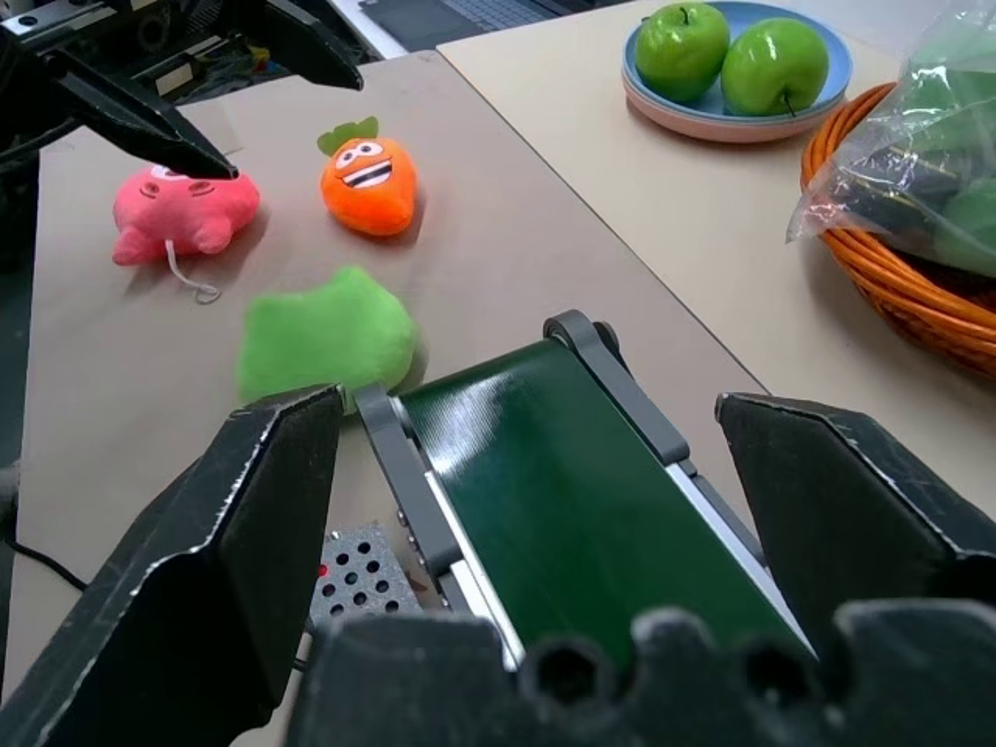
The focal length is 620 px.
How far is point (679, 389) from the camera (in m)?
0.348
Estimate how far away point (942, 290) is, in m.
0.292
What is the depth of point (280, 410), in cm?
7.8
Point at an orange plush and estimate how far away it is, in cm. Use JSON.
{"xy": [368, 178], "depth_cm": 42.8}
